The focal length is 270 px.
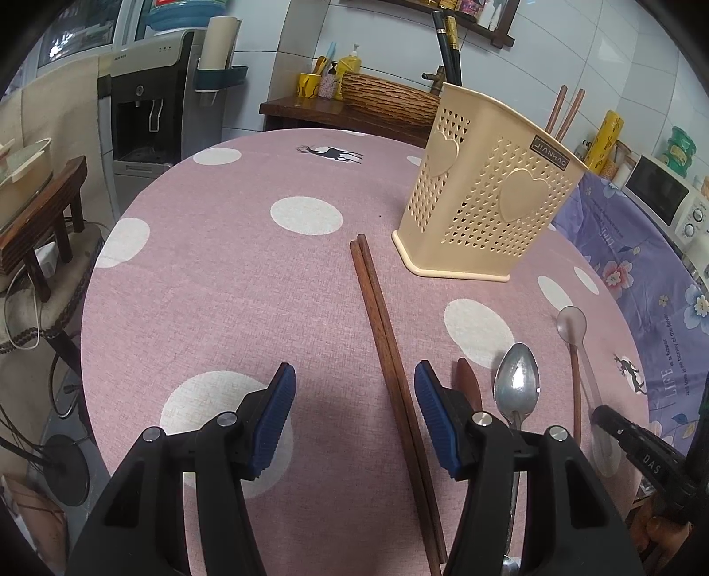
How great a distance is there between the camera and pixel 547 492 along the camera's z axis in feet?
0.142

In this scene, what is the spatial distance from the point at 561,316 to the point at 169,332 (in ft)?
1.221

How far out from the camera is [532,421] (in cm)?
15.4

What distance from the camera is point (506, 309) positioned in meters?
0.232

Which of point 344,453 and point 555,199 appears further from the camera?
point 555,199

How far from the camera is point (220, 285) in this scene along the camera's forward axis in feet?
0.556

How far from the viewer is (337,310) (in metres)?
0.181

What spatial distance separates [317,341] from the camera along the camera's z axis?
16.1cm

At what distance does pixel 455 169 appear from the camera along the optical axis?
0.532 feet

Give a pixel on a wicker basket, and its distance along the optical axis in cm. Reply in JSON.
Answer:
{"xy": [386, 95], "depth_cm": 63.2}

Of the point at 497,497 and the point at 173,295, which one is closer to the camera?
the point at 497,497

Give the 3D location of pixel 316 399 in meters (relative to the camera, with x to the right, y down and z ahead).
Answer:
(-0.021, 0.054, 0.136)

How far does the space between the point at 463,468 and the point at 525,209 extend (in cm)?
20.8

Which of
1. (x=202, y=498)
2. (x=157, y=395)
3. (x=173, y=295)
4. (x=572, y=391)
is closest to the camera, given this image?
(x=202, y=498)

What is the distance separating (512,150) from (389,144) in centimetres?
44.1

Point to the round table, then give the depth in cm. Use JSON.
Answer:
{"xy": [222, 266], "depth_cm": 18.1}

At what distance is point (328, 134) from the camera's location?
46.7 cm

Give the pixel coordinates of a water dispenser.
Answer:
(146, 98)

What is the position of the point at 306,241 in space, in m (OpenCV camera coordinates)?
(-0.041, -0.047, 0.222)

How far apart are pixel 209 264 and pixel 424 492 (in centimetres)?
20.2
